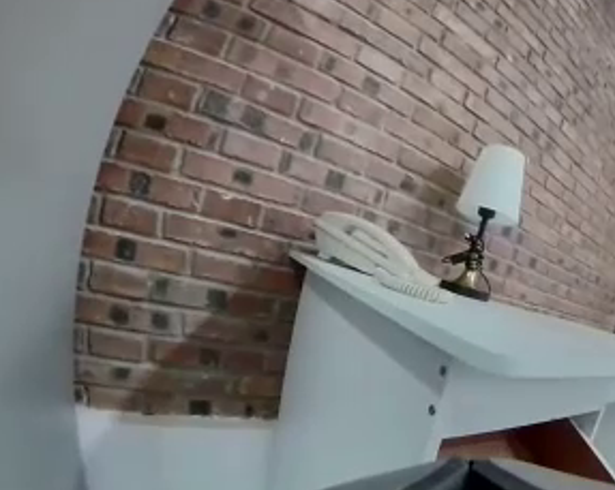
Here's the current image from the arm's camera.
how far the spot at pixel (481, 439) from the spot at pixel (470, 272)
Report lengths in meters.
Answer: About 0.429 meters
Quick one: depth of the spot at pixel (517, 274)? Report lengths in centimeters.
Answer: About 89.2 centimeters
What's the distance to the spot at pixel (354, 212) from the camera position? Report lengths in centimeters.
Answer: About 74.1 centimeters
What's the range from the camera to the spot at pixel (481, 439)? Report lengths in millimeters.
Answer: About 357 millimeters
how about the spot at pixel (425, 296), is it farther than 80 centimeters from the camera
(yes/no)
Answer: No
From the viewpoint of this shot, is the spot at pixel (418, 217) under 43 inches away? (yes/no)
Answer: Yes
